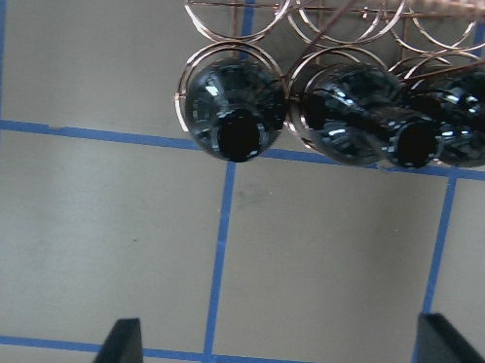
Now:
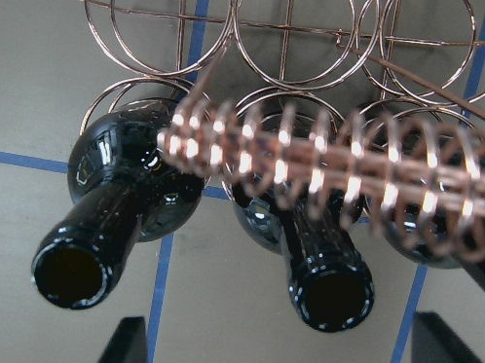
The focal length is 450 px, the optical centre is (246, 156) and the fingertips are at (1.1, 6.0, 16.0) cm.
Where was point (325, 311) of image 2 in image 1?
[411, 151]
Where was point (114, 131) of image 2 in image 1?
[215, 76]
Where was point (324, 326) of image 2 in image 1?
[410, 164]
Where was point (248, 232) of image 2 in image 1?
[326, 150]
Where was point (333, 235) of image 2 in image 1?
[405, 112]
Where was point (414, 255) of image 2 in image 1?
[450, 158]
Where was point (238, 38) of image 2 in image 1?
[293, 10]
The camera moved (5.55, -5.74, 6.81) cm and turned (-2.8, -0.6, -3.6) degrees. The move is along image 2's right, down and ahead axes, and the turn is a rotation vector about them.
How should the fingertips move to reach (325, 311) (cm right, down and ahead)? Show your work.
Same point in image 1: (411, 151)
Lens distortion: small
With the camera's turn undone = (411, 151) rotated by (2.8, 0.6, 3.6) degrees = (417, 140)
Disparity in y = 140 − 311 = -171 px
Pixels from centre = 140 − 156 = -16 px
Depth = (focal length × move down − pixels from centre × move ahead) / disparity = (450 × (-5.74) − (-16) × 6.81) / (-171) = (-2583 − (-108.96)) / (-171) = -2474.04 / (-171) = 14.5 cm
Right of the camera = (x − centre x) × depth / focal length = (325 − 246) × 14.5 / 450 = 2.5 cm
Down from the camera = (y − centre y) × depth / focal length = (311 − 156) × 14.5 / 450 = 5.0 cm
From the fingertips = (right, down, depth) − fingertips = (2.5, 5.0, 14.5) − (1.1, 6.0, 16.0) = (1.4, -1.0, -1.5) cm
Between the fingers? maybe
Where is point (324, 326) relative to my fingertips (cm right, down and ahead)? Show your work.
Same point in image 1: (410, 164)
Lens distortion: small
With the camera's turn undone = (410, 164) rotated by (2.8, 0.6, 3.6) degrees = (415, 152)
Disparity in y = 152 − 326 = -174 px
Pixels from centre = 152 − 156 = -4 px
Depth = (focal length × move down − pixels from centre × move ahead) / disparity = (450 × (-5.74) − (-4) × 6.81) / (-174) = (-2583 − (-27.24)) / (-174) = -2555.76 / (-174) = 14.7 cm
Right of the camera = (x − centre x) × depth / focal length = (324 − 246) × 14.7 / 450 = 2.5 cm
Down from the camera = (y − centre y) × depth / focal length = (326 − 156) × 14.7 / 450 = 5.6 cm
From the fingertips = (right, down, depth) − fingertips = (2.5, 5.6, 14.7) − (1.1, 6.0, 16.0) = (1.4, -0.4, -1.3) cm
Between the fingers? yes
